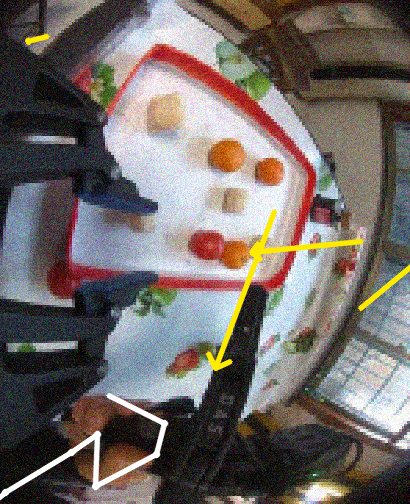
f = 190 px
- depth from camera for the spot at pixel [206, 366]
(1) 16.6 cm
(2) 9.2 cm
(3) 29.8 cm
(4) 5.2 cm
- (3) 29.8 cm
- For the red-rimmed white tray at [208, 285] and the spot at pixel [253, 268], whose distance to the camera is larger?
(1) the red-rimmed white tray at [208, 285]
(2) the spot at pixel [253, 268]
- (2) the spot at pixel [253, 268]
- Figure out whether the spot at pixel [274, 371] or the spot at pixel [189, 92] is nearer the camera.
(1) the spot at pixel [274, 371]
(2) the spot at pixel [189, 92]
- (2) the spot at pixel [189, 92]
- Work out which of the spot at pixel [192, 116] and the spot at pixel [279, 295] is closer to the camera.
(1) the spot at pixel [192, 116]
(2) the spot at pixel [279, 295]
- (1) the spot at pixel [192, 116]
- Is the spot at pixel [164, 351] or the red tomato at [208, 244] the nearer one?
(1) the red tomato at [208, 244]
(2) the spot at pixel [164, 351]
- (1) the red tomato at [208, 244]
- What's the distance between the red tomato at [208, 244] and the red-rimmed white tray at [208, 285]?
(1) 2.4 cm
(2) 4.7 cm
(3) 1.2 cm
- (2) 4.7 cm
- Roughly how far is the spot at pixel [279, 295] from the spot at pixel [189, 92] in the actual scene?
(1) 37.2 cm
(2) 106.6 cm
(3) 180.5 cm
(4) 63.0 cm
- (1) 37.2 cm
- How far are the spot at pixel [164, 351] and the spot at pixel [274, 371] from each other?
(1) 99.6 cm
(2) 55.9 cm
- (2) 55.9 cm
